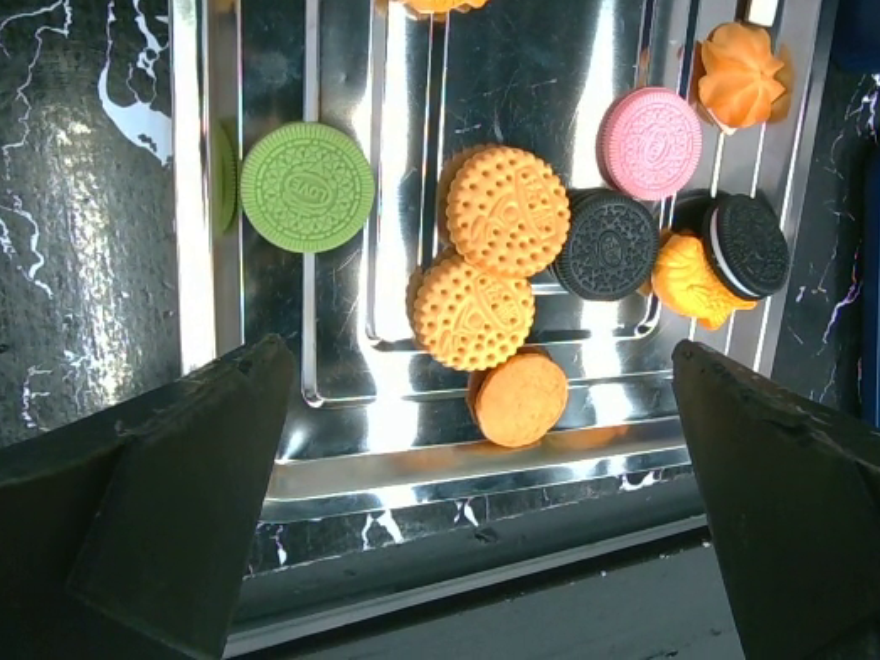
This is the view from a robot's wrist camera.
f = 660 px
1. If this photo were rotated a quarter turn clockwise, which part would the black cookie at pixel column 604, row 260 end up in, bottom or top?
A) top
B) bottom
B) bottom
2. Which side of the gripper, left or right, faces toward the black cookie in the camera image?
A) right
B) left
A) right
